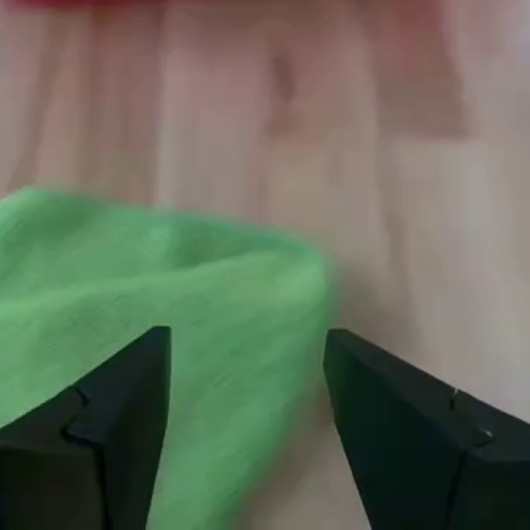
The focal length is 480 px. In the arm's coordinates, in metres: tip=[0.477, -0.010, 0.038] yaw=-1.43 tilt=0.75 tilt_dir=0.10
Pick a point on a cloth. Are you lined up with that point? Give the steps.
Cloth: pixel (165, 295)
Spot straight below the gripper: (240, 386)
Offset right in the image: about -0.025 m
Offset up in the image: about 0.031 m
Image right, in the arm's axes = (cos(yaw), sin(yaw)) = (cos(-1.43), sin(-1.43)) = (0.140, -0.990)
Image up, in the arm's axes = (-sin(yaw), cos(yaw)) = (0.990, 0.140)
Move = offset right * image right + offset up * image up = -0.025 * (0.140, -0.990) + 0.031 * (0.990, 0.140) = (0.027, 0.029) m
Goal = tip + move = (0.477, -0.010) + (0.027, 0.029) = (0.504, 0.019) m
Length of the move = sqrt(0.027^2 + 0.029^2) = 0.040 m
Lined up (within 0.02 m)? 0.040 >= 0.02, so no
